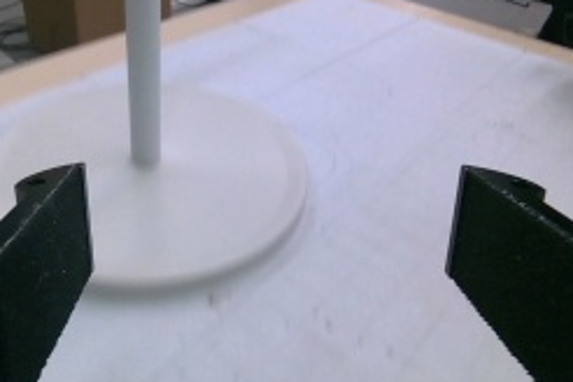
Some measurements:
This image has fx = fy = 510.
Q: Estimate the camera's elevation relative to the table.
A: 205 millimetres.
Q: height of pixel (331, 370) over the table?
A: 0 millimetres.
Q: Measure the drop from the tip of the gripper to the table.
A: 132 millimetres.
